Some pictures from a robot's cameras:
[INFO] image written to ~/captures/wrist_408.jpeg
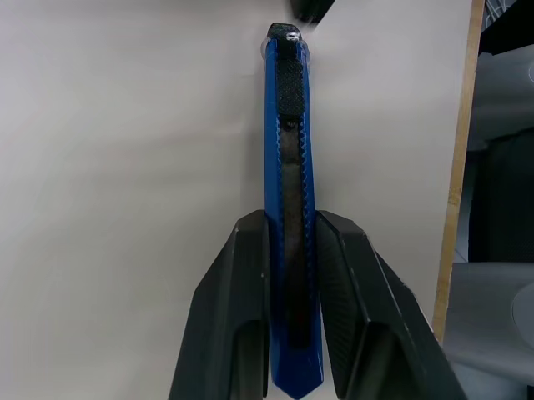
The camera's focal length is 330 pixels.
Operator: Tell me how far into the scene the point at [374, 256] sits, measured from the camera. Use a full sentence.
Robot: In camera coordinates, the point at [374, 256] has a depth of 7.1 centimeters.
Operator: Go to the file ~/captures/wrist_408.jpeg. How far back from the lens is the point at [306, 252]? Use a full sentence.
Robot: The z-distance from the camera to the point at [306, 252] is 9.0 centimeters.
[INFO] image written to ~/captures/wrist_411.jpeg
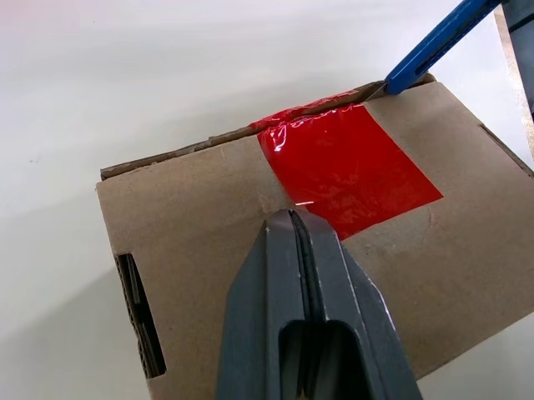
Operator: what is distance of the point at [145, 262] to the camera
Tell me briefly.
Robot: The depth of the point at [145, 262] is 9.3 centimeters.
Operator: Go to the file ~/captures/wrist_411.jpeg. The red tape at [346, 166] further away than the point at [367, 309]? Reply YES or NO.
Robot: YES.
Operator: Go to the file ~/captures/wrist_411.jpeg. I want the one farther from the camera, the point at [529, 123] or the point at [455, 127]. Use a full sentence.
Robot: Of the point at [529, 123] and the point at [455, 127], the one with the larger depth is the point at [529, 123].
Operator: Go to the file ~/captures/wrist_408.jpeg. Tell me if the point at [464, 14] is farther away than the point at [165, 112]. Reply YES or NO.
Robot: YES.
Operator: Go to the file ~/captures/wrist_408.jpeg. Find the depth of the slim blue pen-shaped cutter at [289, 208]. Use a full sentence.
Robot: Measured from the camera, the slim blue pen-shaped cutter at [289, 208] is 9.2 centimeters away.
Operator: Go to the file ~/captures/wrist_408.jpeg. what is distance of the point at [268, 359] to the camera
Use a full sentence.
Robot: The estimated depth of the point at [268, 359] from the camera is 6.4 centimeters.
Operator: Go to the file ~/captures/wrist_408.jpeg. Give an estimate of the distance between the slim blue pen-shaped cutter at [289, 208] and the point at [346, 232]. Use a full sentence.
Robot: In the real scene, the slim blue pen-shaped cutter at [289, 208] and the point at [346, 232] are separated by 2.0 centimeters, point to point.
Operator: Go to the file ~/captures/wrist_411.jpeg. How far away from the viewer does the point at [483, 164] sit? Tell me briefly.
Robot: The scene depth at the point at [483, 164] is 12.2 centimeters.
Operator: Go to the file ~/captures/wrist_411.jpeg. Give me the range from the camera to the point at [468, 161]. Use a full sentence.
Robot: The point at [468, 161] appears at a camera distance of 12.1 centimeters.
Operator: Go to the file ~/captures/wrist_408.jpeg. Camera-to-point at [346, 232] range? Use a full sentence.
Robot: From the look of it, the point at [346, 232] is 7.8 centimeters from the camera.
